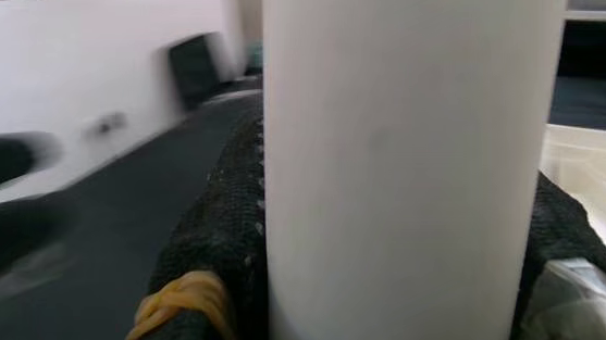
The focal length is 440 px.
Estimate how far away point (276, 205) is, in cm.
5.7
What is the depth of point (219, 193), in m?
0.065
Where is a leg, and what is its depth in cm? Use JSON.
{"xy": [411, 104], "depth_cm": 5.3}
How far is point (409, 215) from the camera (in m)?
0.053
